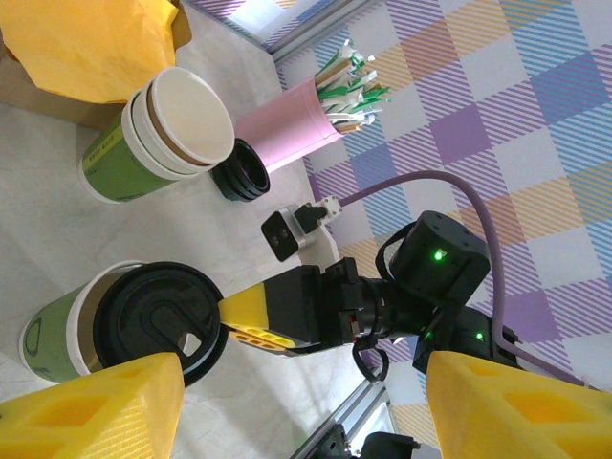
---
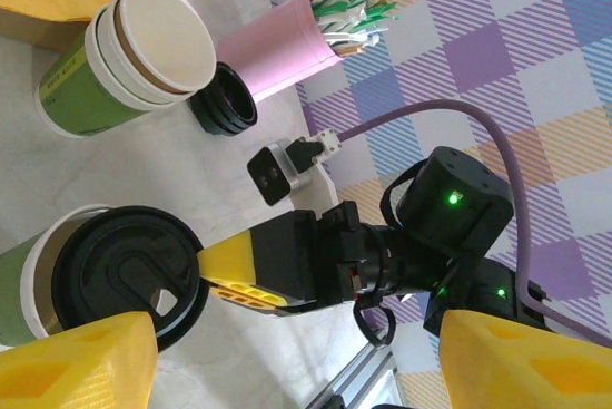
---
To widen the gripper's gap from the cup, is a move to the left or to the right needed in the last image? Right
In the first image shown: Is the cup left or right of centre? Left
